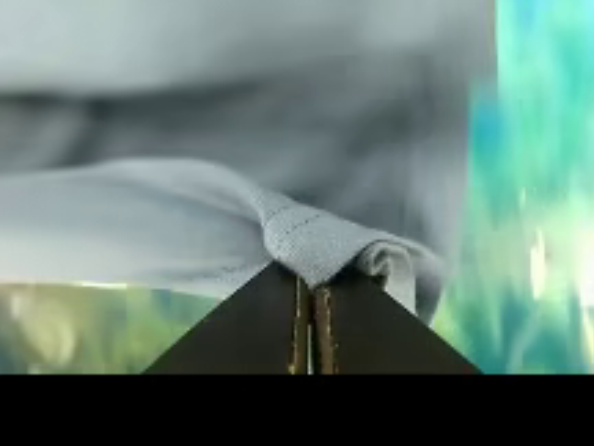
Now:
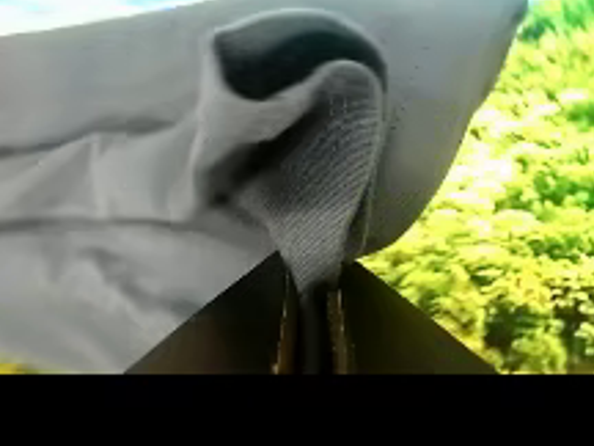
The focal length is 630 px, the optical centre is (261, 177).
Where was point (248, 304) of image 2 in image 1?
on the gripper
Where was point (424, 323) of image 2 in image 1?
on the gripper
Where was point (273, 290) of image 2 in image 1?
on the gripper
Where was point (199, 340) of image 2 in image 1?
on the gripper
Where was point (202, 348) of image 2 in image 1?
on the gripper
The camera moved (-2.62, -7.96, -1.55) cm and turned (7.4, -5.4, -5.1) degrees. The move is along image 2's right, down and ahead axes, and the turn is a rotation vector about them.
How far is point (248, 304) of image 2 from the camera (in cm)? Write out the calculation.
Same point in image 1: it moves with the camera, so can't triangulate
Estimated depth ≈ 13.0 cm
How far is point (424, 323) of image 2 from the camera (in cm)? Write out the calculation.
Same point in image 1: it moves with the camera, so can't triangulate
Estimated depth ≈ 12.3 cm
